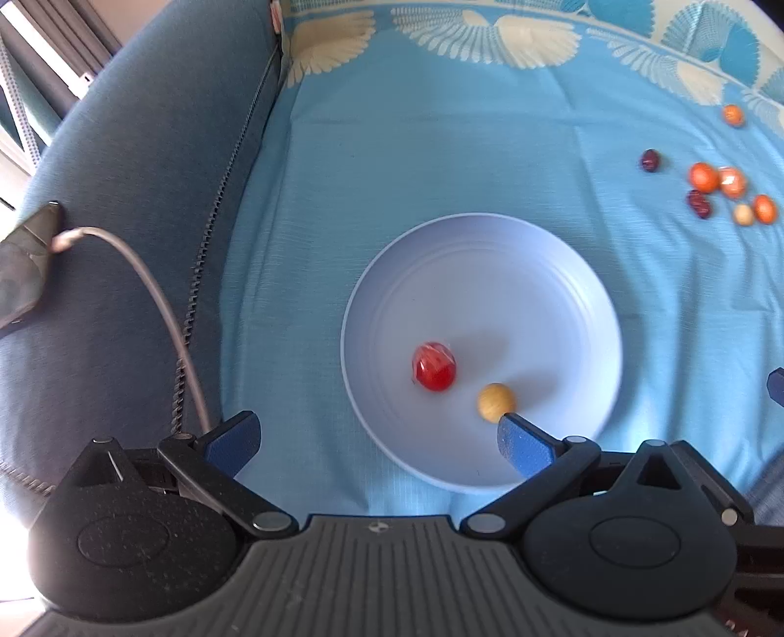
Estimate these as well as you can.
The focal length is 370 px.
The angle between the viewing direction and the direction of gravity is 20°.
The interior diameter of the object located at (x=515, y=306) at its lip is 18.5 cm.
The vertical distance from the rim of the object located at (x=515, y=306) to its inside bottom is 1.8 cm.
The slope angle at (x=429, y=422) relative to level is 7°.
